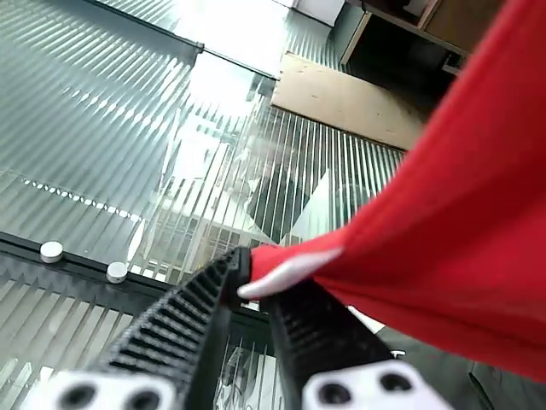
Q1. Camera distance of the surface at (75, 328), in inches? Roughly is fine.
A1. ~26 inches

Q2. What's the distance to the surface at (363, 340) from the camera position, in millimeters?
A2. ~89 millimeters

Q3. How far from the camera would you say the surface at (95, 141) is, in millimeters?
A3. ~1070 millimeters

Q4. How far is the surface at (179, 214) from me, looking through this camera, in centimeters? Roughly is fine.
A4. ~100 centimeters

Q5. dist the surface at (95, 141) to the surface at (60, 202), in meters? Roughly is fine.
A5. ~0.26 meters

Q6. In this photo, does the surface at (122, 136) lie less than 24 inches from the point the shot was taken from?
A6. no

